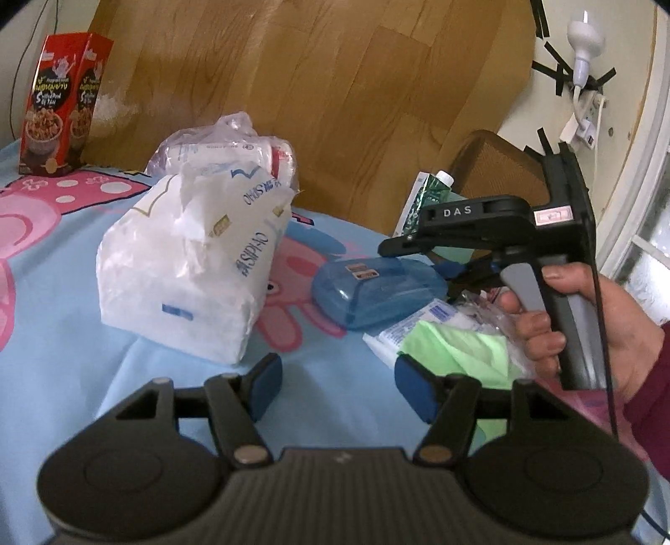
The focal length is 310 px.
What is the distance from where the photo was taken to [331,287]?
22.0cm

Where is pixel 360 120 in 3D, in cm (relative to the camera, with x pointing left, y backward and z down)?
(-2.5, -44.5, -25.9)

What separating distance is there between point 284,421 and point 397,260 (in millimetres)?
186

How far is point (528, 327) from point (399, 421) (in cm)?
12.7

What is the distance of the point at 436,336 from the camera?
192 millimetres

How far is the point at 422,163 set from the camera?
49.1 cm

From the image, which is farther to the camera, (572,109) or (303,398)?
(572,109)

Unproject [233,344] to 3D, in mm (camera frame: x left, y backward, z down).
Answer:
(56, -148, 30)

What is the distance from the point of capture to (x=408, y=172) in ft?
1.631

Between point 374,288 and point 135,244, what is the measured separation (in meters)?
0.164

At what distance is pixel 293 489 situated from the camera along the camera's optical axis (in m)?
0.048

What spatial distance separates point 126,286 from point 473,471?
0.158 m

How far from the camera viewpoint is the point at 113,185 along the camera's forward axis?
286 mm

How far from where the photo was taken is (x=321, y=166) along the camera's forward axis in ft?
1.562

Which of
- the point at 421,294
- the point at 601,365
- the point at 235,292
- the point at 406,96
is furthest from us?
the point at 406,96

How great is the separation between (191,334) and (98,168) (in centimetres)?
38.4

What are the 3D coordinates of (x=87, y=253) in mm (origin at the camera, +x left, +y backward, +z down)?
(192, -174, -24)

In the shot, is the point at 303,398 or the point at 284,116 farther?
the point at 284,116

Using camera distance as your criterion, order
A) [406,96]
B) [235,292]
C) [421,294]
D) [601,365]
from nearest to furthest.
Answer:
[235,292] < [601,365] < [421,294] < [406,96]

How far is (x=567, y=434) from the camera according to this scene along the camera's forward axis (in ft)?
0.181

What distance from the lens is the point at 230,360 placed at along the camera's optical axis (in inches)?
6.03

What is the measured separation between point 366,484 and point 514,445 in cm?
3.5
